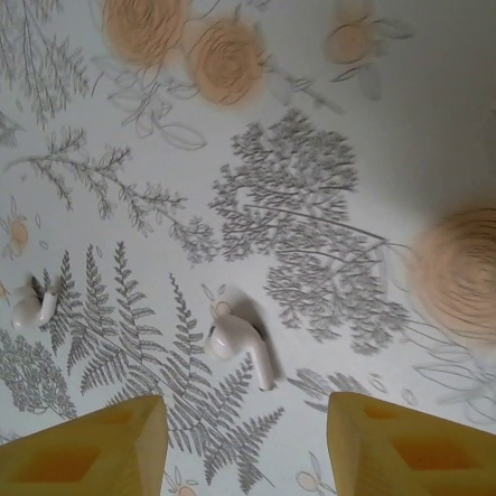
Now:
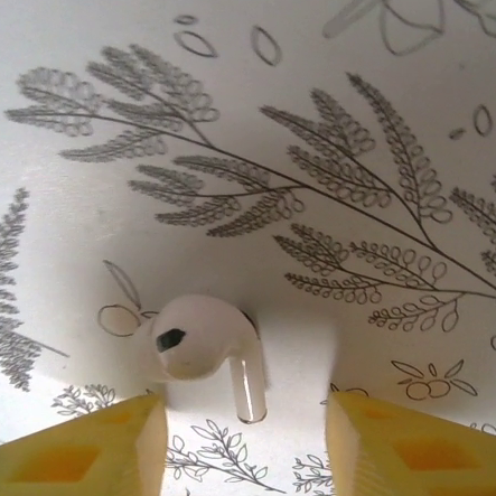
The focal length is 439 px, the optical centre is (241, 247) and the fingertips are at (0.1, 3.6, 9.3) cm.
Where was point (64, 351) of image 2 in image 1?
[273, 483]
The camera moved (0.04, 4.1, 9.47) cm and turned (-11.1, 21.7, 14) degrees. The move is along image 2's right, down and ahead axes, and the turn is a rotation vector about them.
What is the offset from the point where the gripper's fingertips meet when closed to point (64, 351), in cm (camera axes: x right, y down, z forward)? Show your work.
Match in image 1: (273, 483)
Lens distortion: small
Corrected for the turn = (273, 483) rotated by (11.1, -21.7, -14) degrees = (152, 393)
Shift in x = 152 - 64 = 88 px
Pixels from centre = 152 - 241 = -89 px
Depth = (focal length × move right - pixels from centre × move ahead) / shift = (439 × 0.04 - (-89) × 9.47) / 88 = (17.56 - (-842.83)) / 88 = 860.39 / 88 = 9.8 cm
Right of the camera = (x - centre x) × depth / focal length = (64 - 241) × 9.8 / 439 = -4.0 cm
Down from the camera = (y - centre y) × depth / focal length = (351 - 247) × 9.8 / 439 = 2.3 cm
Offset = (right, down, depth) - fingertips = (-4.0, 2.3, 9.8) - (0.1, 3.6, 9.3) = (-4.1, -1.3, 0.5) cm
Would the fingertips close on that exact spot? maybe
